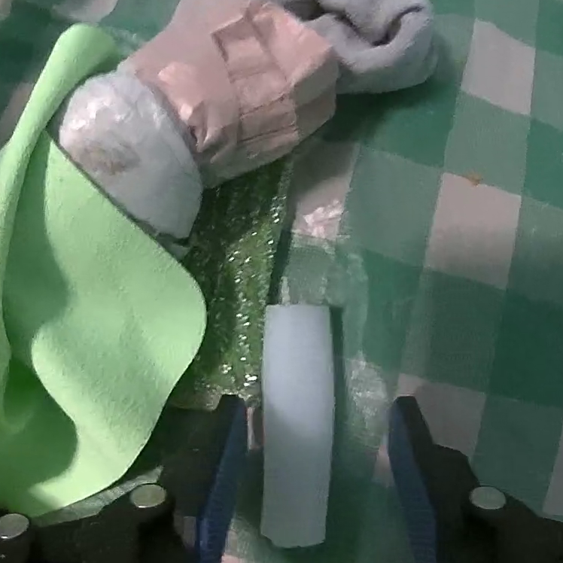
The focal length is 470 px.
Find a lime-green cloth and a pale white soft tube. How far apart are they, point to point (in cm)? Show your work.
Lime-green cloth: at (71, 321), depth ~ 9.9 cm
Pale white soft tube: at (297, 348), depth ~ 12.9 cm
Difference in the image plane ~ 5.3 cm
Depth difference = 12.9 - 9.9 = 3.0 cm
Total distance = sqrt(difference in the image plane**2 + depth difference**2) = sqrt(5.3**2 + 3.0**2) = 6.1 cm
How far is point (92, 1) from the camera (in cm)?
15.8
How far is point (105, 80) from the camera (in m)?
0.09
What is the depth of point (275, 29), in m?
0.11
